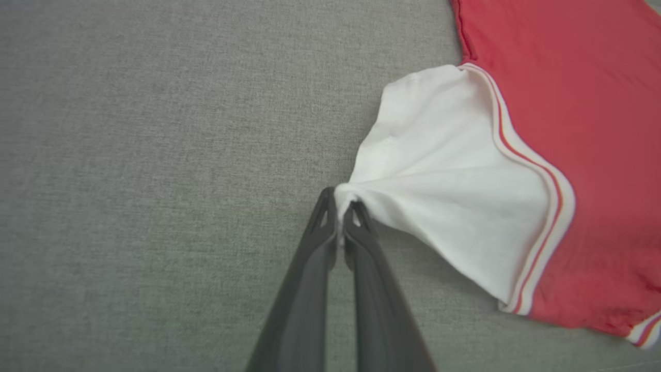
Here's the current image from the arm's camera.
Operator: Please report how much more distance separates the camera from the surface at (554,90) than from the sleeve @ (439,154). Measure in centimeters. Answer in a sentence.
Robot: Depth-wise, the surface at (554,90) exceeds the sleeve @ (439,154) by 4.3 cm.
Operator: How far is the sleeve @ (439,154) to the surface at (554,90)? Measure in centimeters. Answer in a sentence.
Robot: Between the sleeve @ (439,154) and the surface at (554,90), the distance is 12.8 cm.
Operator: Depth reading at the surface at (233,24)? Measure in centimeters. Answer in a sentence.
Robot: Measured from the camera, the surface at (233,24) is 16.5 cm away.
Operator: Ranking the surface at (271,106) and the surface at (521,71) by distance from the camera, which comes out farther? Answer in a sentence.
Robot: Of the surface at (271,106) and the surface at (521,71), the more distant from the viewpoint is the surface at (521,71).
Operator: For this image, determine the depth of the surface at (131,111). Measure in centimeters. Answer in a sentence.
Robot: By my estimate, the surface at (131,111) is 13.1 cm from the camera.
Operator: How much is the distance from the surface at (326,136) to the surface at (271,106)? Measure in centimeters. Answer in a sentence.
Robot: The surface at (271,106) lies at a distance from the surface at (326,136) of about 3.6 cm.
